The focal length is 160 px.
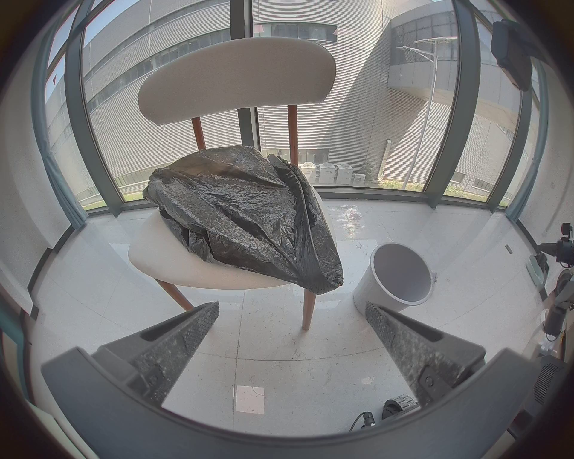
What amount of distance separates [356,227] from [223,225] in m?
0.831

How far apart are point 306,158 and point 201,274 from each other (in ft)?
3.112

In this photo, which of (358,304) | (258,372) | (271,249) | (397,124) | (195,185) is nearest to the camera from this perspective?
(271,249)

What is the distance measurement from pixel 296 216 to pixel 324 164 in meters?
0.885

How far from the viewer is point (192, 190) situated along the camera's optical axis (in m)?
0.237

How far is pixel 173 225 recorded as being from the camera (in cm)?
21.6

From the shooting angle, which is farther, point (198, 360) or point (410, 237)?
point (410, 237)

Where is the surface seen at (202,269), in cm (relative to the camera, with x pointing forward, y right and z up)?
(19.2, -11.3, -5.2)

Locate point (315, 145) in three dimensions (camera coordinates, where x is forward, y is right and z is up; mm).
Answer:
(890, 178, 525)

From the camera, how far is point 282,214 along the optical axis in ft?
0.772

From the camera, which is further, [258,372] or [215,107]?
[258,372]

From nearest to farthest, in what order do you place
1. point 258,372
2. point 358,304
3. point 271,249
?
point 271,249, point 258,372, point 358,304

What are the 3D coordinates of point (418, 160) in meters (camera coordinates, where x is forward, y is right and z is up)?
(0.928, 1.027, 0.546)

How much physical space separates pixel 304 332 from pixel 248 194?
493 mm

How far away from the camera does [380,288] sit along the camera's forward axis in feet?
1.221

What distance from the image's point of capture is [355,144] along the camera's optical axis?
0.879m

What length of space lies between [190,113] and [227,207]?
0.308 metres

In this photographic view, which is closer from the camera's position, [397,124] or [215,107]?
[215,107]

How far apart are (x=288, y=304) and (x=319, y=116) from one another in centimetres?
97.7

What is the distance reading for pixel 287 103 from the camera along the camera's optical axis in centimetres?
32.1

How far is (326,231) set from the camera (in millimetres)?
210

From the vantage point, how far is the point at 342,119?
774mm

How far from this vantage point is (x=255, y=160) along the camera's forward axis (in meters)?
0.323
